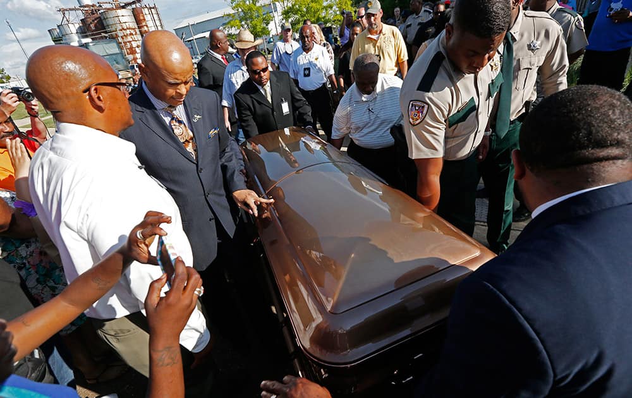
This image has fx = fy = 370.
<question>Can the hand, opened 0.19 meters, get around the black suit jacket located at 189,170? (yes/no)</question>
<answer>No</answer>
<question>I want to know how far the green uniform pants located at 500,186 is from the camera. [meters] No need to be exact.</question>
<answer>The green uniform pants located at 500,186 sits about 1.8 meters away.</answer>
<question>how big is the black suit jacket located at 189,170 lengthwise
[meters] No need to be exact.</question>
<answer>Estimated 0.7 meters.</answer>
